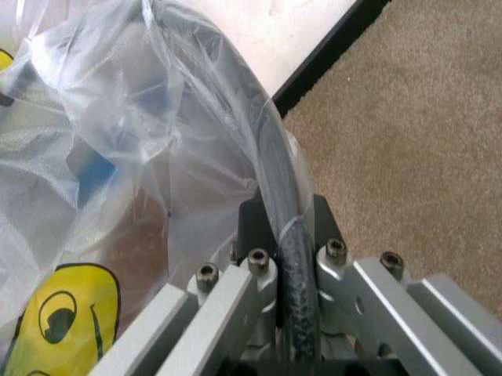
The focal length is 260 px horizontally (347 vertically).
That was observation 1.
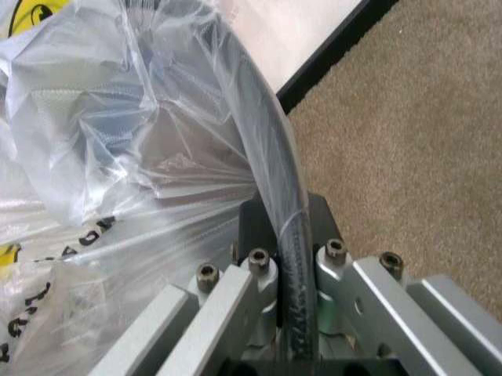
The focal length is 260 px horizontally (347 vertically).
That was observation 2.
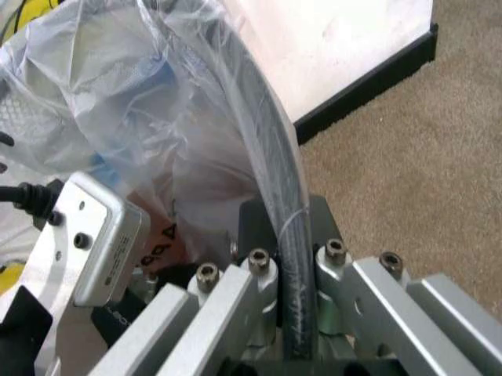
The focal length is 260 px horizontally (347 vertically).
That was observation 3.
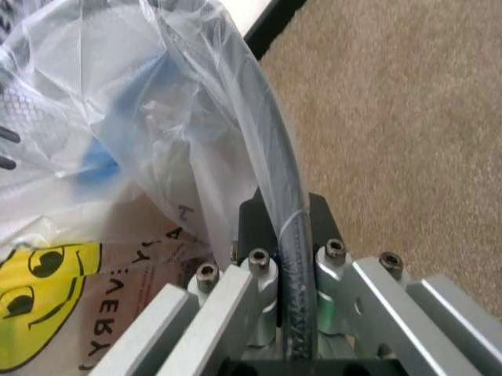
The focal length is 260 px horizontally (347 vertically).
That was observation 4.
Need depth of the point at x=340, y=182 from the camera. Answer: 35.6 centimetres
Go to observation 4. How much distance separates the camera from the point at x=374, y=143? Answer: 33.9 centimetres
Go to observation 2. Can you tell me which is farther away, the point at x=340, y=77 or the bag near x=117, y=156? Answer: the point at x=340, y=77
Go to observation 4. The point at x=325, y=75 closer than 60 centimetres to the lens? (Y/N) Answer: Y
